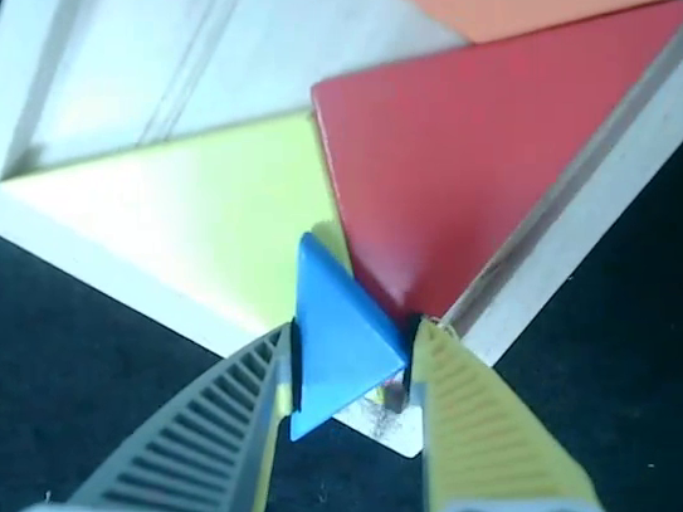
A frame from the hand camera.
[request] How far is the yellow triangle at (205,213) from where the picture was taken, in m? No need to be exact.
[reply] About 0.12 meters from the camera.
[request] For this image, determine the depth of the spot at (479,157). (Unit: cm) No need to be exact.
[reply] 11 centimeters, roughly.
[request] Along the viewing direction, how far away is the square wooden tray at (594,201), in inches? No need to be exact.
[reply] About 5 inches from the camera.
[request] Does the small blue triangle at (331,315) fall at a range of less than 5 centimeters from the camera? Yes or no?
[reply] no
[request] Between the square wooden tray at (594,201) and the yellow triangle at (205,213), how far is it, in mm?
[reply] The distance is about 81 millimeters.
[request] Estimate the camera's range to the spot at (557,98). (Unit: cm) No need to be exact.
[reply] Approximately 11 centimeters.
